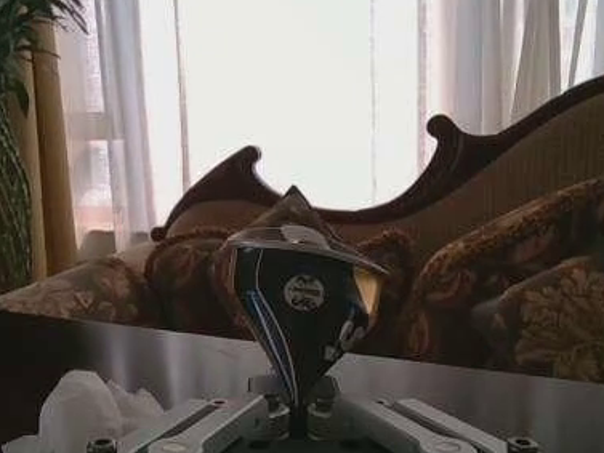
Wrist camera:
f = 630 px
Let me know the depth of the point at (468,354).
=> About 1.384 meters.
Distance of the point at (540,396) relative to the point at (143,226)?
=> They're about 2.411 meters apart.
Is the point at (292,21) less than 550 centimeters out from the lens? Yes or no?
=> yes
